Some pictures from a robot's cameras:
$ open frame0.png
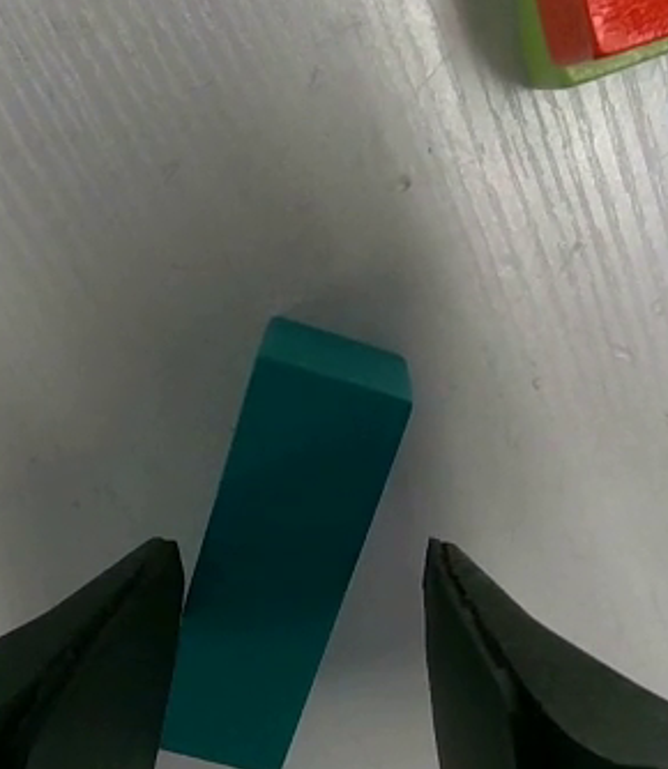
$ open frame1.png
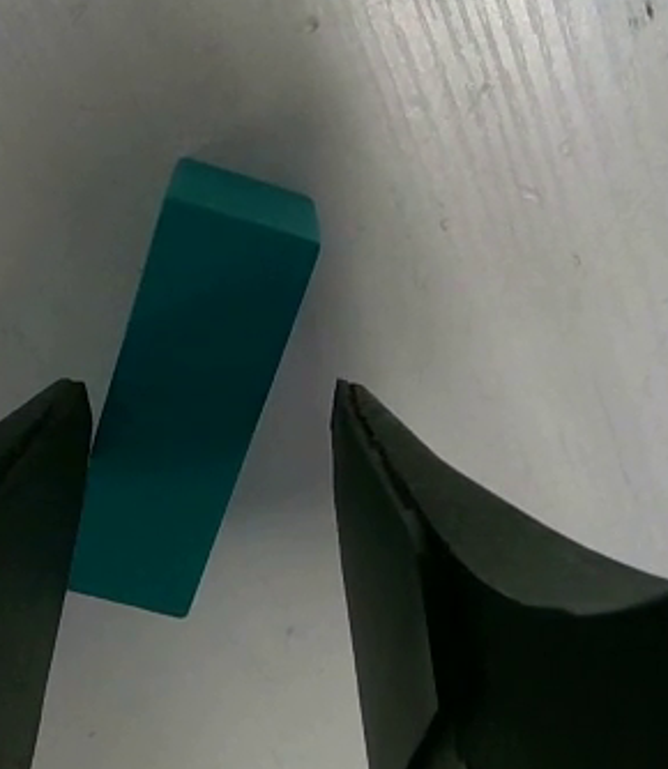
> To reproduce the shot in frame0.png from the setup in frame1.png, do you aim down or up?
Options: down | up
up
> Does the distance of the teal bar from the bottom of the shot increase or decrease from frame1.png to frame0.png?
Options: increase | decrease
decrease
